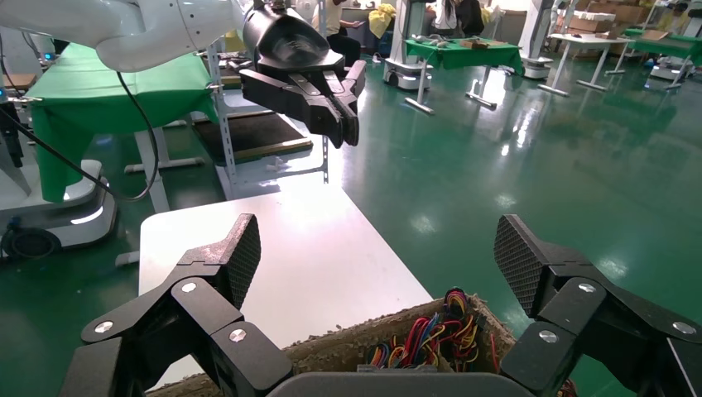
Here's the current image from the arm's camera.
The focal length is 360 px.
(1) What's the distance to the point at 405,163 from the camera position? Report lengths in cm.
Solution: 267.2 centimeters.
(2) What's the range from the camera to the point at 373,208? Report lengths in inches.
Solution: That's 86.5 inches.
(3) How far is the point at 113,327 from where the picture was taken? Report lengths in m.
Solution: The point at 113,327 sits about 0.085 meters away.
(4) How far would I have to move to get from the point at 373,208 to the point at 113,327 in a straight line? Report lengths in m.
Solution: About 2.120 meters, straight-line.
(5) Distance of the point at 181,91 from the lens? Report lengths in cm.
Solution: Roughly 128.4 centimeters.
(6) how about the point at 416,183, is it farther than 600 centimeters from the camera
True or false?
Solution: false
